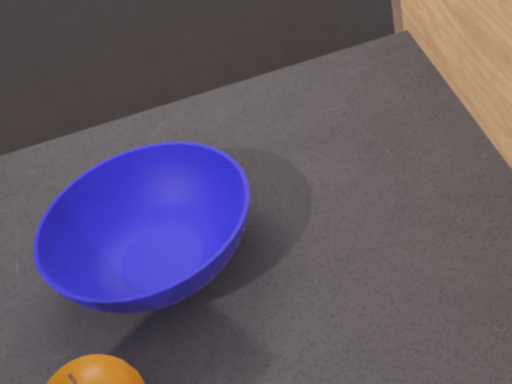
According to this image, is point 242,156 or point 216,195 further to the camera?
point 242,156

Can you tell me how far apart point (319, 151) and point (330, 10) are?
0.902ft

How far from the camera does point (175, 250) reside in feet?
1.91

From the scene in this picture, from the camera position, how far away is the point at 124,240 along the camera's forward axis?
60.2 cm

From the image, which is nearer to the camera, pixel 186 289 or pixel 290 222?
pixel 186 289

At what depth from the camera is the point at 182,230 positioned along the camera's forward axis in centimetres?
59.7

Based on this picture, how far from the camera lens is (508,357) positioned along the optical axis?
451 mm

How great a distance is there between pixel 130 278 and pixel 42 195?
0.16 meters

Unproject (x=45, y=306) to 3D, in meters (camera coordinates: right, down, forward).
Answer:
(-0.164, 0.089, 0.575)

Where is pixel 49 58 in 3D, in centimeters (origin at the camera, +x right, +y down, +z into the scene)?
(-22.9, -14.8, 81.8)

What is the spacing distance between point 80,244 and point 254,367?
185mm

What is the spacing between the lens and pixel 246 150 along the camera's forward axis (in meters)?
0.66

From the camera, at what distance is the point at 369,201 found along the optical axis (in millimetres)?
578

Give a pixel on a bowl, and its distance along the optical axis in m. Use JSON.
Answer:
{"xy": [144, 227], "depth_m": 0.608}

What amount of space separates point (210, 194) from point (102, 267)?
103mm

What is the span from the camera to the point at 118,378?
1.437 ft

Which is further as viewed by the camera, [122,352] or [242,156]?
[242,156]

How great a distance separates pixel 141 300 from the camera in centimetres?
48.7
